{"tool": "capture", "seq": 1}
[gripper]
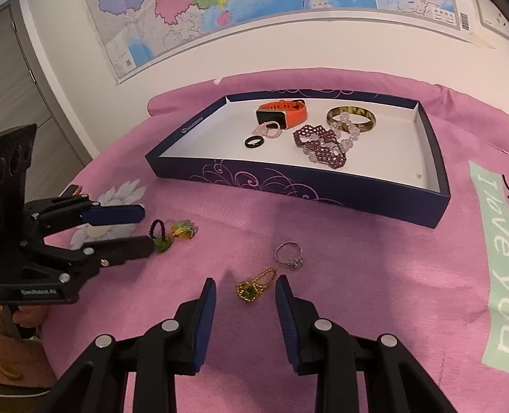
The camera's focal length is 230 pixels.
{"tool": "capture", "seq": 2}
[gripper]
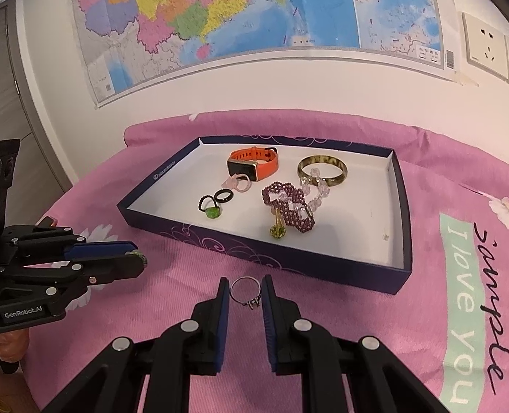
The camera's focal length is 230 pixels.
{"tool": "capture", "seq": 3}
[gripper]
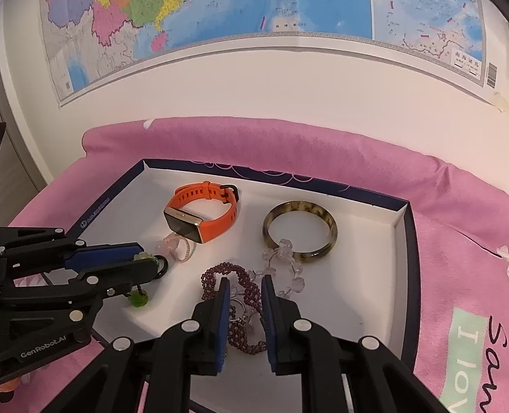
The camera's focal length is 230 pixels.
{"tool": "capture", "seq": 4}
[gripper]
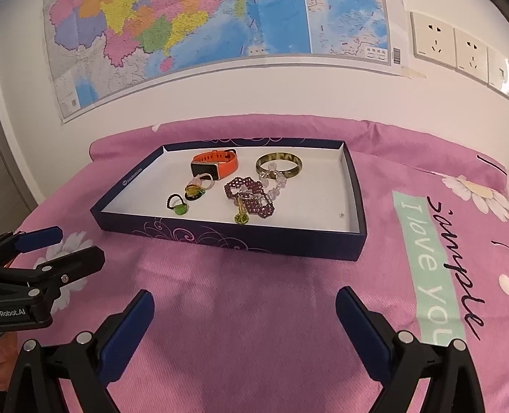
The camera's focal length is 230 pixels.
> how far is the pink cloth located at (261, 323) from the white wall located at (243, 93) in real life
It comes to 376mm.
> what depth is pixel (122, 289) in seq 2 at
It's 174mm away.
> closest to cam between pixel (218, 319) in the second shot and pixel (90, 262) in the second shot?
Pixel (218, 319) in the second shot sits closer.
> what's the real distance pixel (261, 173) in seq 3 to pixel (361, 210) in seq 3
roughly 98mm
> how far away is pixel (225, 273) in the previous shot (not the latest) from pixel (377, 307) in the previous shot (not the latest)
112mm
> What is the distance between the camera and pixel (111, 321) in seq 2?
147mm from the camera.
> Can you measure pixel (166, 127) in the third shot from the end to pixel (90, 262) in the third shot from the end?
443mm
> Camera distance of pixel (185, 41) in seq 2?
Somewhere near 346mm.
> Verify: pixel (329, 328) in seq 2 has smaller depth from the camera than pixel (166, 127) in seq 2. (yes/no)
Yes
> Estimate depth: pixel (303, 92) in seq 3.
It's about 231mm away.
